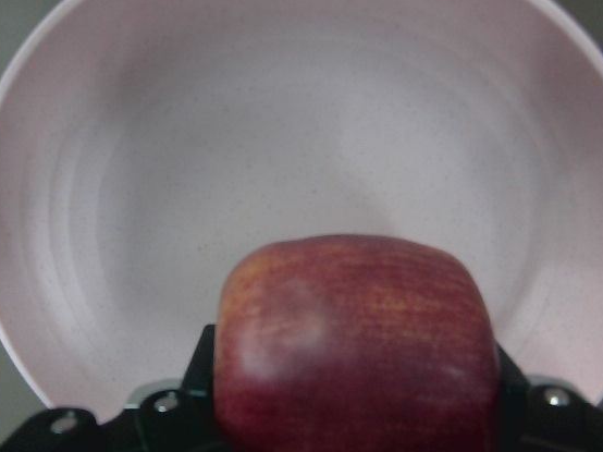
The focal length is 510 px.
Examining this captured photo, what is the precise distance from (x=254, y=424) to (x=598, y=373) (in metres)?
0.111

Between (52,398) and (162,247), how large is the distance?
63mm

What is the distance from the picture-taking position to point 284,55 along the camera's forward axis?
0.460ft

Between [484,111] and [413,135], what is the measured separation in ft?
0.068

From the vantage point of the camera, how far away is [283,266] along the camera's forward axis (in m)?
0.120

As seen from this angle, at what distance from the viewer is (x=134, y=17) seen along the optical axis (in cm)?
12.7

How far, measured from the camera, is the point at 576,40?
4.47 inches

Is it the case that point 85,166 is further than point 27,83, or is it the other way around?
point 85,166

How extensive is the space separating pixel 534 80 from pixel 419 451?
0.092 m

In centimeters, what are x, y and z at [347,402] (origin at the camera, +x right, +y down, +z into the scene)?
(0.9, 3.6, 10.5)

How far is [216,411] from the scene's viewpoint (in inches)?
4.38

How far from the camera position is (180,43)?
0.136m

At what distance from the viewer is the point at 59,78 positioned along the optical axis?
0.134 m

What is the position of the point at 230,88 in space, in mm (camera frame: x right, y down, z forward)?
(-20, -39, 146)

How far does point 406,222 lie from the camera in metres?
0.160

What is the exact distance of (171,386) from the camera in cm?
11.4

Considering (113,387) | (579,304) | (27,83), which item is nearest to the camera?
(27,83)

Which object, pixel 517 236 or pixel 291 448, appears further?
pixel 517 236

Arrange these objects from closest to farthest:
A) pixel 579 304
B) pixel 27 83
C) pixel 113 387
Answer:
1. pixel 27 83
2. pixel 579 304
3. pixel 113 387

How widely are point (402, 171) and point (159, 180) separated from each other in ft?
0.248

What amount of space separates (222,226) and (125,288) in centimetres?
4.3

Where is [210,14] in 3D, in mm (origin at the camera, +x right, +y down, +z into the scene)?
(-23, -54, 131)

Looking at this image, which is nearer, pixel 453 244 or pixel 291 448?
pixel 291 448
